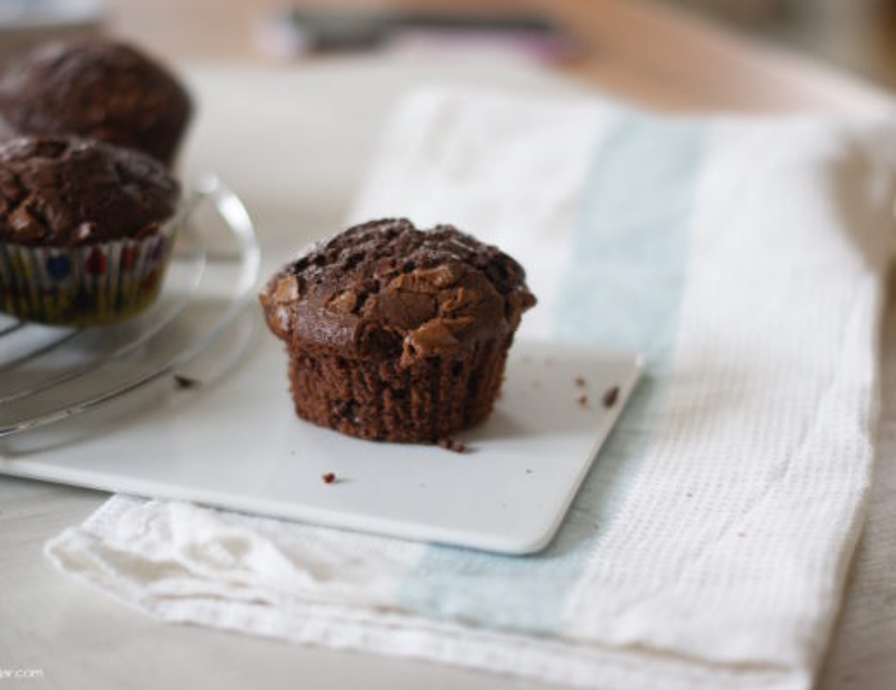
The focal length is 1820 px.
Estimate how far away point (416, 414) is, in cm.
51.1
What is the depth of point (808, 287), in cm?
59.8
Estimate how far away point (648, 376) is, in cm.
56.5
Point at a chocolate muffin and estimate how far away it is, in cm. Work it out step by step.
Location: (398, 330)
Endpoints: (274, 333), (533, 302)
Span in pixels = √((533 − 274)² + (333 − 302)²) = 261 px
True span ≈ 7.3 cm
Depth = focal length × true span / span in pixels = 1820 × 7.3 / 261 = 50.9 cm
